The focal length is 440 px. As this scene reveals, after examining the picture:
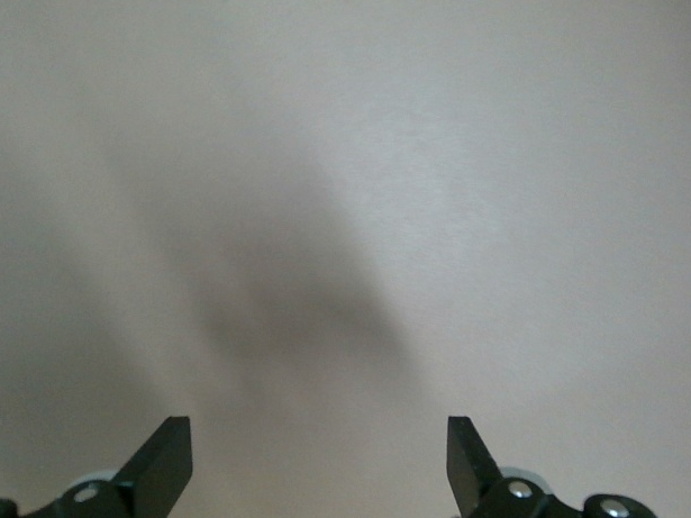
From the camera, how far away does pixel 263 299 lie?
288 millimetres

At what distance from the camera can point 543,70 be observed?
0.879ft

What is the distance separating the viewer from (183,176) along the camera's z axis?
28.2 cm

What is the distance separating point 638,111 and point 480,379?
7.72 inches

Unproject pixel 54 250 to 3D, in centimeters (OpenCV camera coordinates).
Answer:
(-19.4, -0.6, 28.9)

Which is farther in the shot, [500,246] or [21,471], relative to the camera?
[21,471]

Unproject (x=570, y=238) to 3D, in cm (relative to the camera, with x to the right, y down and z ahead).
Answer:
(14.4, -1.3, 27.7)

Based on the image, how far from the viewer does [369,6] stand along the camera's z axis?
0.268 metres

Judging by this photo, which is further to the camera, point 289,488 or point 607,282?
point 289,488

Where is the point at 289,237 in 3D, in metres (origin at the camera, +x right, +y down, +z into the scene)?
(-0.036, -0.014, 0.283)

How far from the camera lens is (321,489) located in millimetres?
298

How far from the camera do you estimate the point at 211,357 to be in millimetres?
292

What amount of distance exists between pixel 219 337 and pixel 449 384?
0.514ft

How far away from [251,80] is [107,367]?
0.215m

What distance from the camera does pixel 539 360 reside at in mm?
285

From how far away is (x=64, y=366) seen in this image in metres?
0.297

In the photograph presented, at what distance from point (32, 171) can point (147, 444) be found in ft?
0.798

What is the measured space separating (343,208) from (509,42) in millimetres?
145

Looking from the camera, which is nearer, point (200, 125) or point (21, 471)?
point (200, 125)

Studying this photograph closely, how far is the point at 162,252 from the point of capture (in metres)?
0.287
